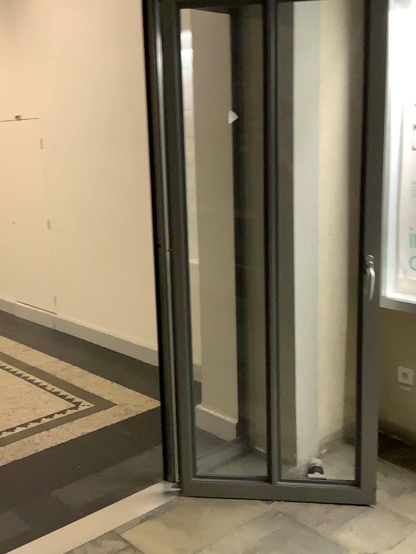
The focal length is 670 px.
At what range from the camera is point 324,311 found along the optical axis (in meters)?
3.09

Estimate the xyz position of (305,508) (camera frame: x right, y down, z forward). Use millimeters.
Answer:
(412, 979, 2831)

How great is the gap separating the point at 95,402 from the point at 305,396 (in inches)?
58.5

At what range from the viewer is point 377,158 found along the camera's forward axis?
2.69 metres

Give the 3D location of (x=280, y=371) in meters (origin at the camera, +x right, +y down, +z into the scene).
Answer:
(0.32, 0.42, 2.96)

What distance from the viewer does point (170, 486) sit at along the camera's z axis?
9.91 ft

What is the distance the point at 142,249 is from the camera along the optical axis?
4.78 metres

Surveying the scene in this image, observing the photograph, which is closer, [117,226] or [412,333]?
[412,333]

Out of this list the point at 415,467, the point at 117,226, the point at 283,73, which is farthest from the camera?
the point at 117,226

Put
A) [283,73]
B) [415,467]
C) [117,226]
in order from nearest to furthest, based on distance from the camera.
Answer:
1. [283,73]
2. [415,467]
3. [117,226]

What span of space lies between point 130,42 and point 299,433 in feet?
9.24

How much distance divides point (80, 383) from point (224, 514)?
1.82 meters

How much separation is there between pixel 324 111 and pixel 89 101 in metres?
2.41

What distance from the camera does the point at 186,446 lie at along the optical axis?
307 cm

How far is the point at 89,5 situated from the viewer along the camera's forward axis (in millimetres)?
4571

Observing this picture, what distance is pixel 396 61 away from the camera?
2.99 metres

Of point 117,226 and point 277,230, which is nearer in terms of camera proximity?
point 277,230

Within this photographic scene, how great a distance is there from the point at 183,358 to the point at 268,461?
60cm

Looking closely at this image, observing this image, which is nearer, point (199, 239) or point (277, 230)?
point (277, 230)

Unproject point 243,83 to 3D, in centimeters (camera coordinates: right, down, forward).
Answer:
(14, -77, 266)

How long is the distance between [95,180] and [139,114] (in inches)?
24.4

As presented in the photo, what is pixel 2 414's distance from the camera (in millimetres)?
3880

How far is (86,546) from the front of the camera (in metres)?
2.59
